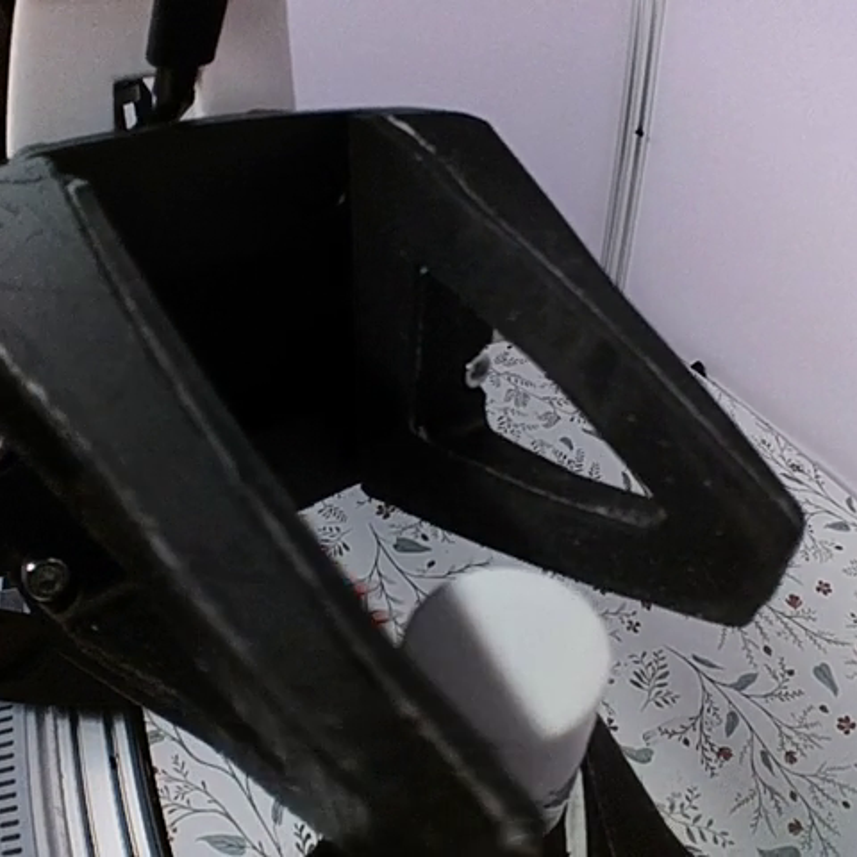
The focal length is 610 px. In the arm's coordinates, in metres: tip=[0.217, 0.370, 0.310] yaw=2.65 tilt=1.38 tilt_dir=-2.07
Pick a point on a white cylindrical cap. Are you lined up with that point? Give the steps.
White cylindrical cap: at (507, 641)
Spot straight below the gripper: below the image
Gap right in the image ~ -0.002 m
Gap up in the image ~ -0.023 m, ignoring height (the point only appears above the landing spot because of the viewpoint)
Image right, in the arm's axes = (cos(yaw), sin(yaw)) = (cos(2.65), sin(2.65)) = (-0.882, 0.472)
Image up, in the arm's axes = (-sin(yaw), cos(yaw)) = (-0.472, -0.882)
Move = gap right * image right + gap up * image up = -0.002 * (-0.882, 0.472) + (-0.023) * (-0.472, -0.882) = (0.013, 0.019) m
Target = tip + move = (0.217, 0.370) + (0.013, 0.019) = (0.230, 0.389) m
Distance to move = sqrt(0.013**2 + 0.019**2) = 0.023 m
Lined up (within 0.02 m)? 0.023 >= 0.02, so no
